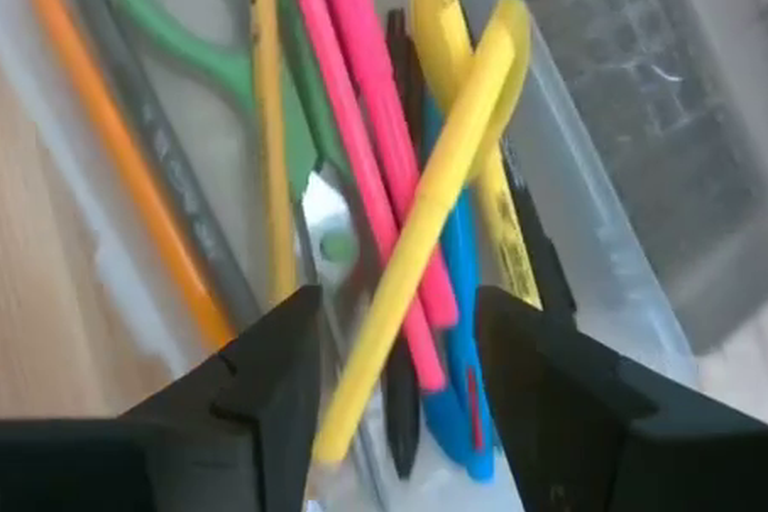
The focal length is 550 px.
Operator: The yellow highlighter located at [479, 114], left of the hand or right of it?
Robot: Right.
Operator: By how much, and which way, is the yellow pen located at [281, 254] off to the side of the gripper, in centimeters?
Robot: Left 2.9 cm.
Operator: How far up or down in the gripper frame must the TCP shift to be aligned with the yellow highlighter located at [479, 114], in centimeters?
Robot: Up 2.8 cm.
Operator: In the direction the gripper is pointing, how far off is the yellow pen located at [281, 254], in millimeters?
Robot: About 38 mm.
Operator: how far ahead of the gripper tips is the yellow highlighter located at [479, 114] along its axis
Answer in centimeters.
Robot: About 5.8 cm.
